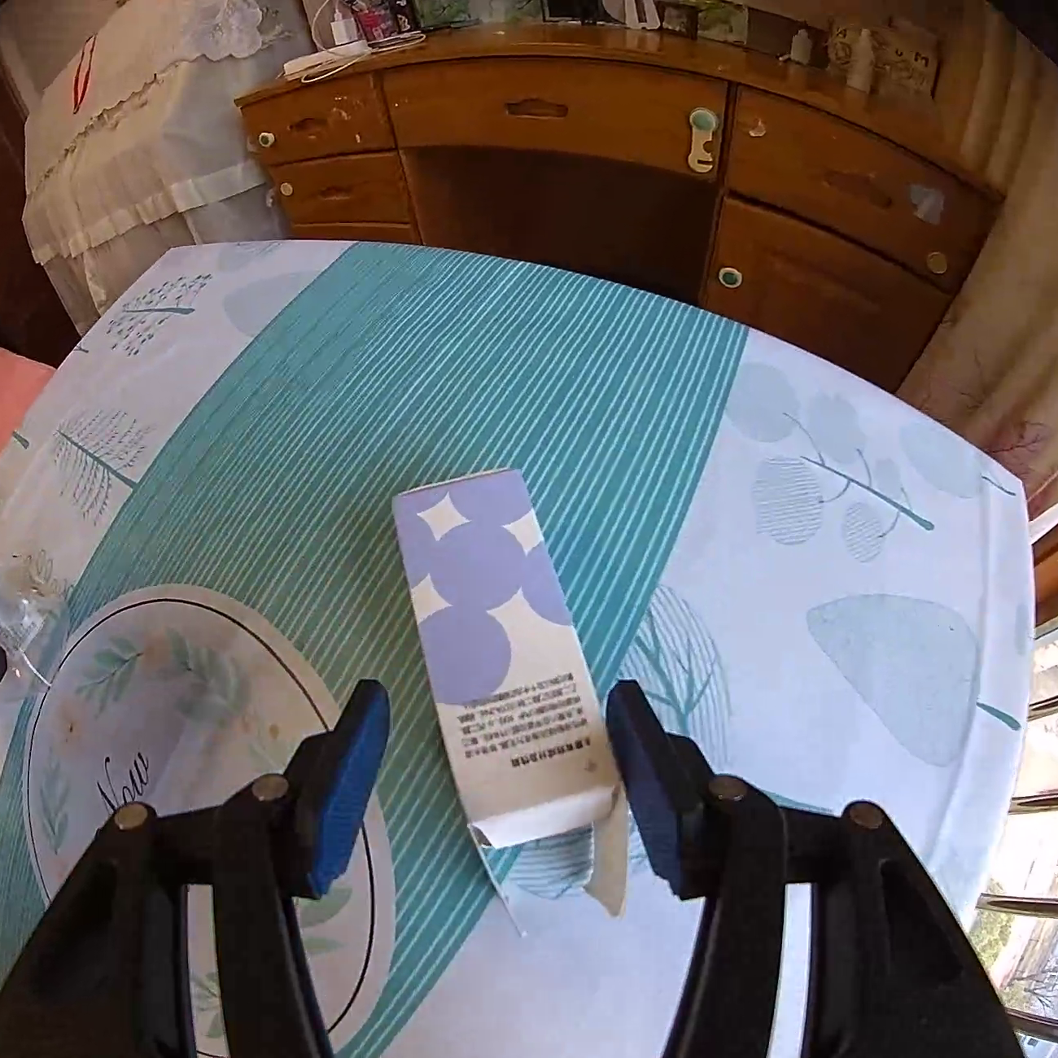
The width across the small white box at pixel x=520, y=721 works out to 3.5 centimetres.
The distance from the camera to the small white box at pixel x=520, y=721 is 10.5 centimetres.
